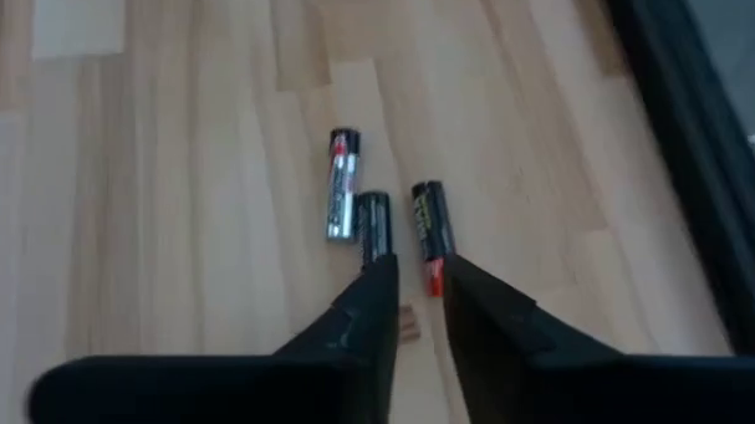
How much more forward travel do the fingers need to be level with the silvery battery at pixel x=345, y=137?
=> About 3.1 inches, forward only.
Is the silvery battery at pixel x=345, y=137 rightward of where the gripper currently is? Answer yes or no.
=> No.
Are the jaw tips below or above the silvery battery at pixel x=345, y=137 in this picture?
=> The jaw tips appear below the silvery battery at pixel x=345, y=137 in the picture.
